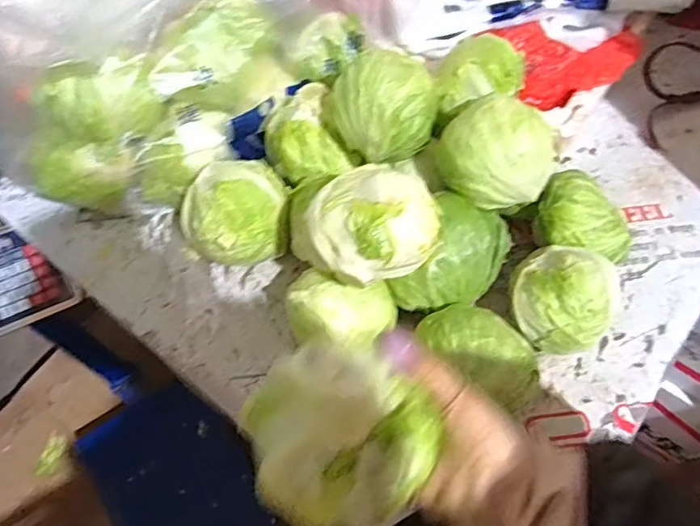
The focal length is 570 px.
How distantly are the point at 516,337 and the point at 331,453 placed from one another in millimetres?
276

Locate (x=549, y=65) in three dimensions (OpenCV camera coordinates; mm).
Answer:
(251, -249, 714)

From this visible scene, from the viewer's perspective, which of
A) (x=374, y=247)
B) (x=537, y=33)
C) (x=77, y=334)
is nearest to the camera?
(x=374, y=247)

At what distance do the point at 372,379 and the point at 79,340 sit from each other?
967 mm

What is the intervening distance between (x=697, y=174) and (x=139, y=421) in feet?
3.591

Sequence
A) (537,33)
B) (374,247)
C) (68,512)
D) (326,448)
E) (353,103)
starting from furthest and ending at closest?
(68,512)
(537,33)
(353,103)
(374,247)
(326,448)

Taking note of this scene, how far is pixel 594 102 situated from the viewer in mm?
716

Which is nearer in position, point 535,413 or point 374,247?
point 374,247

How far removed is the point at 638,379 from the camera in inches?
23.25

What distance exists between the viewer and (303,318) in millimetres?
526

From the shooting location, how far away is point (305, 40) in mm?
673

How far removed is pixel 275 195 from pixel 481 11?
37.7cm

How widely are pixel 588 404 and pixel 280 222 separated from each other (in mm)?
367

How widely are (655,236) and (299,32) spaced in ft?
1.595

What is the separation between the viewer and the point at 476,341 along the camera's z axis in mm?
501

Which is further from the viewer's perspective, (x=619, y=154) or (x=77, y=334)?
(x=77, y=334)

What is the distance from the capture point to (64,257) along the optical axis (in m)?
0.636

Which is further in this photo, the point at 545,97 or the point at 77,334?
the point at 77,334

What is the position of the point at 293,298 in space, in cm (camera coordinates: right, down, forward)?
(-5.4, 3.3, 53.5)

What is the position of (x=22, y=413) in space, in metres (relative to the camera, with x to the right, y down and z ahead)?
(-0.763, 0.351, 1.318)

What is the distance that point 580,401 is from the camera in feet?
1.898

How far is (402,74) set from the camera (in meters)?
0.555

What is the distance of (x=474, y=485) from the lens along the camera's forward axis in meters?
0.333
